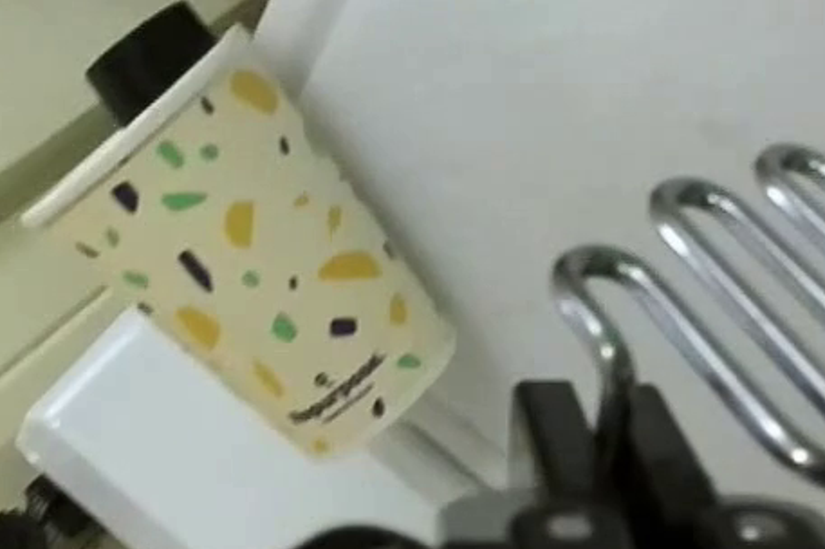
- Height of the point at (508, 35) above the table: 0 mm.
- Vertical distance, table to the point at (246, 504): 24 mm.
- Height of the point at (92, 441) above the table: 42 mm.
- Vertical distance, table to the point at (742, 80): 0 mm.
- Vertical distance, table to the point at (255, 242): 47 mm.
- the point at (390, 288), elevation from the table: 23 mm.
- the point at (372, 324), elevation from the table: 33 mm.
